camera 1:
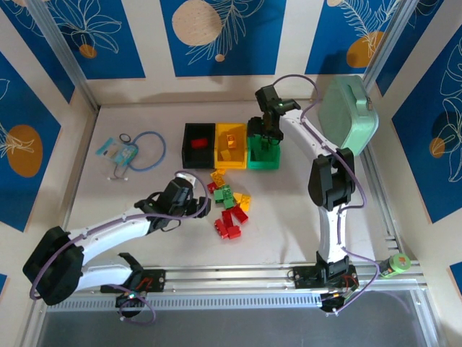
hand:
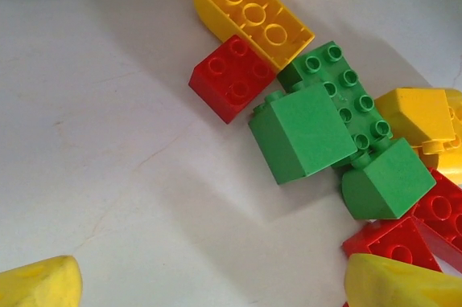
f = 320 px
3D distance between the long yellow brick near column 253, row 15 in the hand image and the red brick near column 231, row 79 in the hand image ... 4.2 centimetres
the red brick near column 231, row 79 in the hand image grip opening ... 3.6 centimetres
